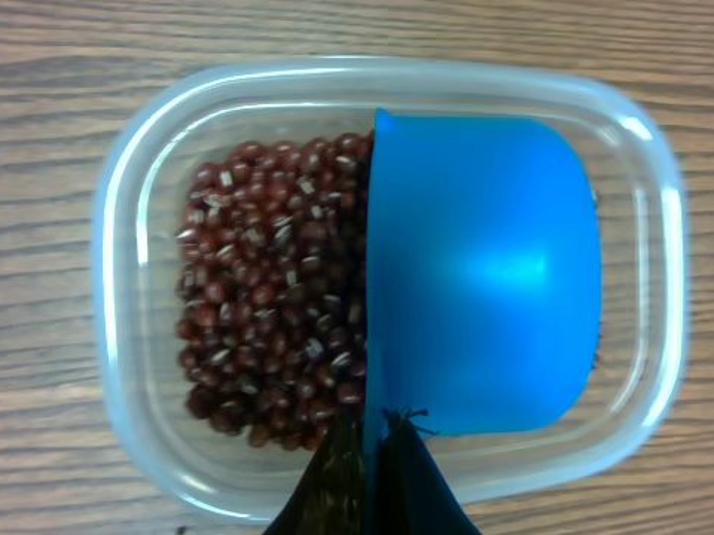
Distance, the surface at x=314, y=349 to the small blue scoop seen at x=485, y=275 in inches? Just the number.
2.3
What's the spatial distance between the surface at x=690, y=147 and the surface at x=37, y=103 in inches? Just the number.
10.7
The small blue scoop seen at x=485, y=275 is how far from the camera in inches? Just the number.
3.6
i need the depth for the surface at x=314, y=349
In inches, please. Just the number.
5.2
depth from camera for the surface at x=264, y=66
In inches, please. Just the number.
7.1
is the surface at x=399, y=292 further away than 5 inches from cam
No.
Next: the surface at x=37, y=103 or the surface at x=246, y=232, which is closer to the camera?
surface at x=246, y=232
